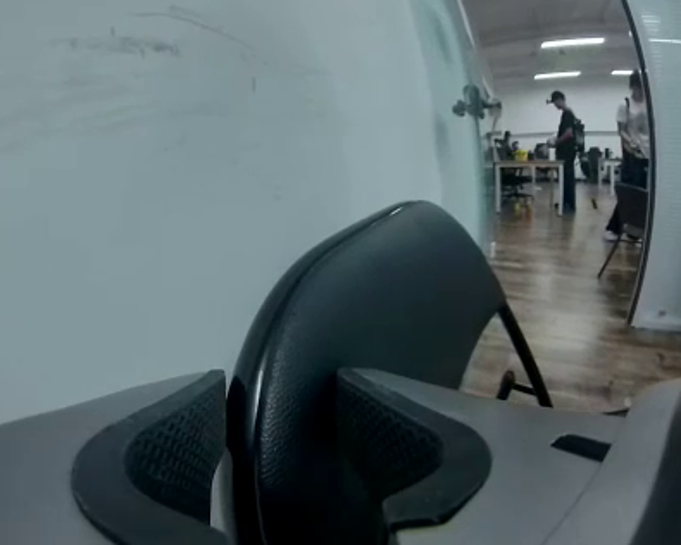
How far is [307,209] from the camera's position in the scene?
295mm

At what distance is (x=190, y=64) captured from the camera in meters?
0.154

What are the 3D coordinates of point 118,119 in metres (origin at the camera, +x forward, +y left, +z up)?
(0.121, 0.151, 0.106)

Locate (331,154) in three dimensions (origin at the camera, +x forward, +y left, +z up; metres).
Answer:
(0.319, 0.007, 0.152)

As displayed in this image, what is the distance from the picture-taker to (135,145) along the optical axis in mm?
136

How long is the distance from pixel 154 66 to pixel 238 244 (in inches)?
6.66

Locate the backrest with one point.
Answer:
(324,461)

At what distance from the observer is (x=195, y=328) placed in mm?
198

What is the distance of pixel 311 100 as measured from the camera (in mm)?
277

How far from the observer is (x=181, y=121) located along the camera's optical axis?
0.527 ft

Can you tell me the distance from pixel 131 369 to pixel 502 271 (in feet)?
7.639

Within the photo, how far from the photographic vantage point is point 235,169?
0.209 meters

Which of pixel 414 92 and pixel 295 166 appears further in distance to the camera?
pixel 414 92

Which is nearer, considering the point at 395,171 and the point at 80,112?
the point at 80,112

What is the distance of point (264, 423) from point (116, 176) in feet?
0.587

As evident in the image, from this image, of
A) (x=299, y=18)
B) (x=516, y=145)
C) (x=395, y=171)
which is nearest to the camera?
(x=299, y=18)

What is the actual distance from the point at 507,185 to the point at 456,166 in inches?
175.69

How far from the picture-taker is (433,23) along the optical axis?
2.403 ft
